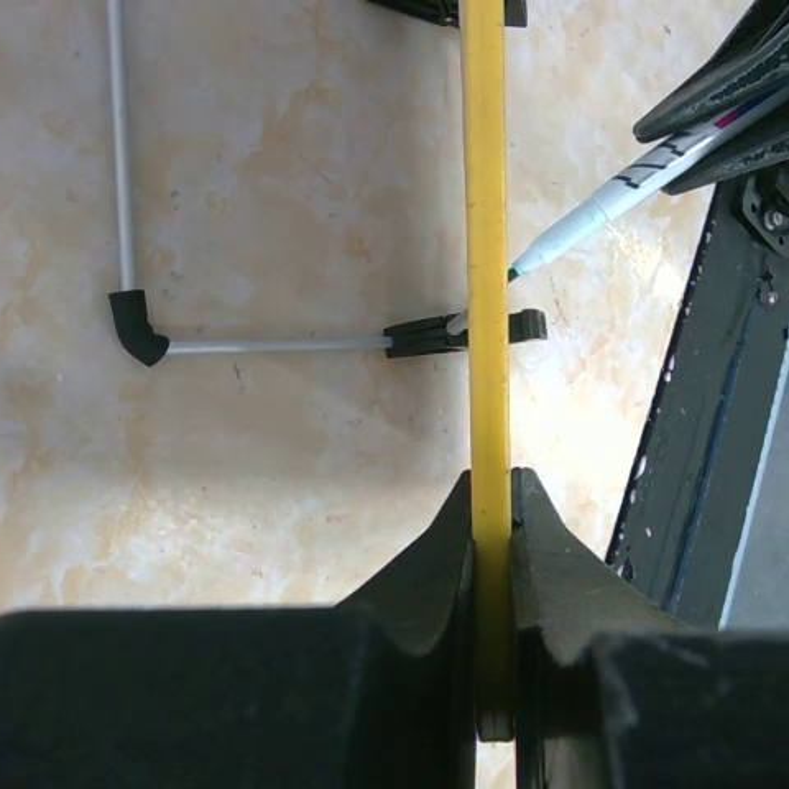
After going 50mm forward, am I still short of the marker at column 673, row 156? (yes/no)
Yes
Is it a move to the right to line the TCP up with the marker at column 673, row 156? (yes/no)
Yes
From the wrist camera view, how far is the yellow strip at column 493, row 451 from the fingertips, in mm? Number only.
42
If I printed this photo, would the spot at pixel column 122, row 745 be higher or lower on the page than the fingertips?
Lower
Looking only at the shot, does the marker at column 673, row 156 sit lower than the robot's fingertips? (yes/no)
No
